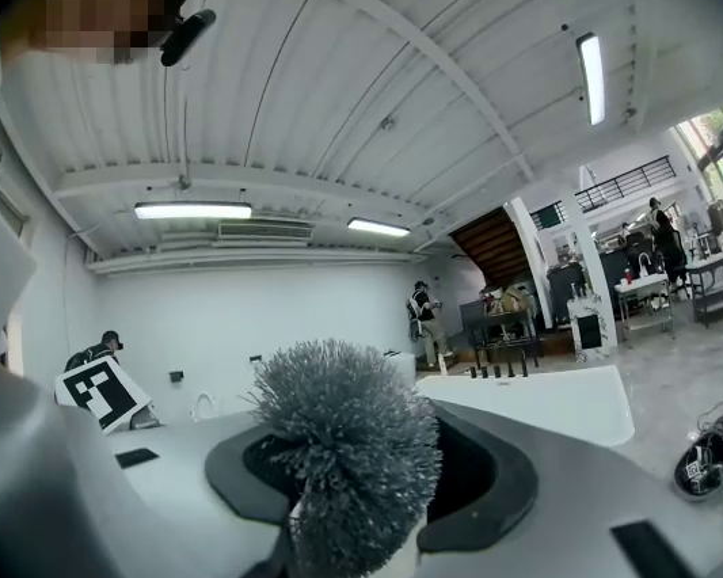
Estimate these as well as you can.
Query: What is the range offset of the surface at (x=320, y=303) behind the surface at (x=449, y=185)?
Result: 0.72 m.
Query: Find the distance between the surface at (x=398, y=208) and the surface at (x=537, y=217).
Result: 6.39 m.
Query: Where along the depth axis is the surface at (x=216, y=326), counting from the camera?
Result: 2.49 m.
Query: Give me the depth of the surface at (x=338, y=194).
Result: 2.25 m.
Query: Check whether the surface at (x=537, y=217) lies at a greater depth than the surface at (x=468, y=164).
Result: Yes.
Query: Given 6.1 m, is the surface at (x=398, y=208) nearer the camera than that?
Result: Yes.
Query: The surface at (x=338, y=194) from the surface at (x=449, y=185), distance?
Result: 1.65 m.
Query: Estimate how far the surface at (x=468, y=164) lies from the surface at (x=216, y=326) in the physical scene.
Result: 4.00 m.
